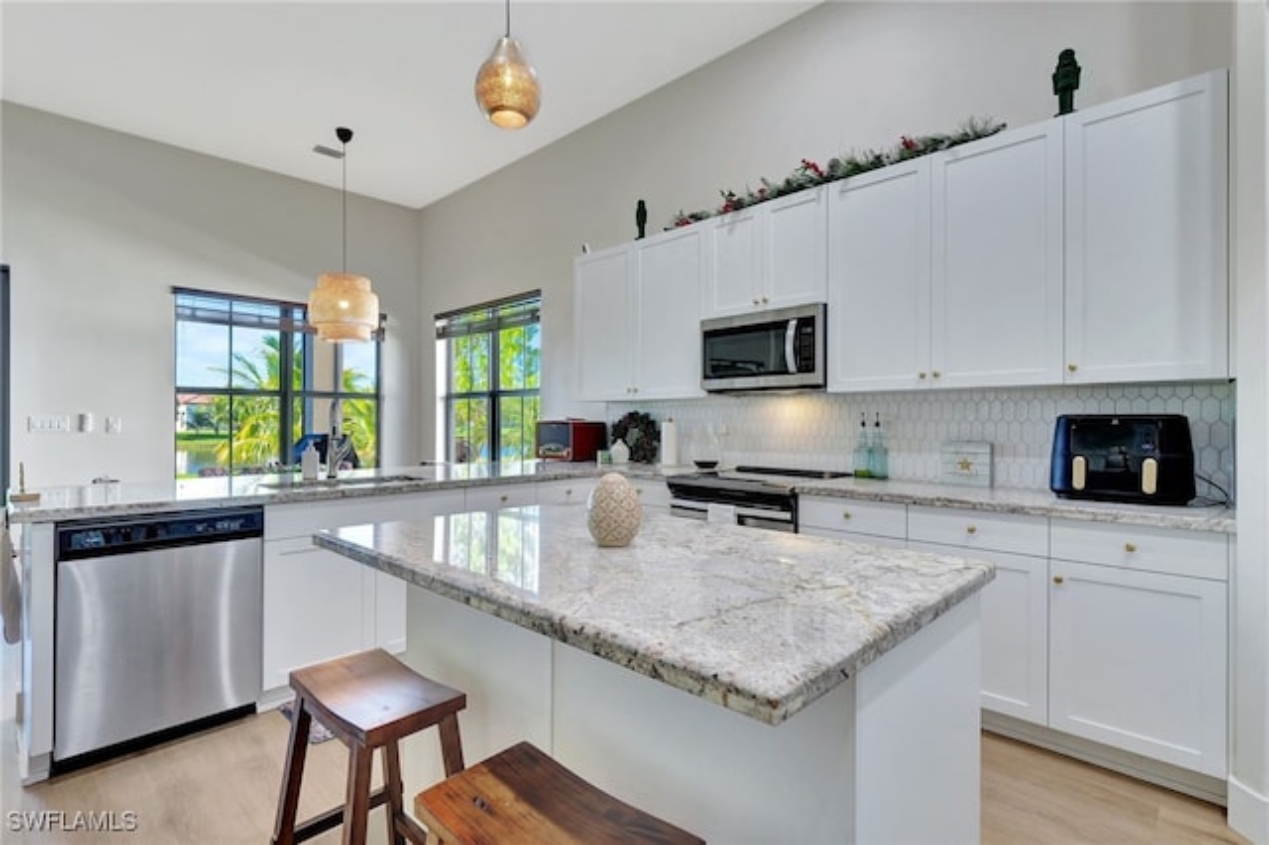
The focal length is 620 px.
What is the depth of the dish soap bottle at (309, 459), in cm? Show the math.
Endpoints: (309, 442), (310, 481)
Real size ≈ 20.1 cm
Size in the image = √((310 − 309)² + (481 − 442)²) = 39 px
Depth = focal length × real size / size in the image = 620 × 20.1 / 39 = 319.5 cm
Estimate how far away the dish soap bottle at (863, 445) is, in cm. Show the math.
Endpoints: (862, 414), (862, 478)
Real size ≈ 34.3 cm
Size in the image = 478 − 414 = 64 px
Depth = focal length × real size / size in the image = 620 × 34.3 / 64 = 332.3 cm
